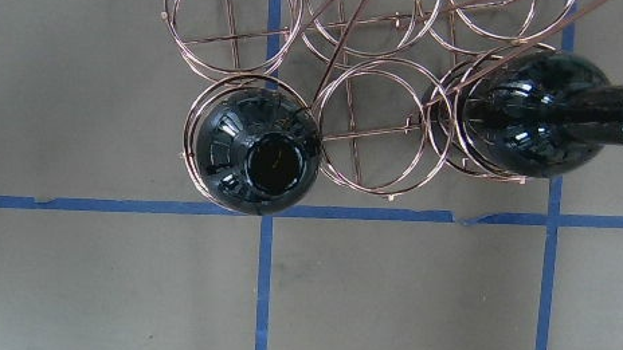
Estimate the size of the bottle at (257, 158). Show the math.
Physical size ≈ 7.1 cm
Opposite edges: (257, 87), (257, 213)
Size in the image = 213 - 87 = 126 px
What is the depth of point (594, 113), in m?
0.28
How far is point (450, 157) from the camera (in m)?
0.50
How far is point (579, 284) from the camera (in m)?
0.52
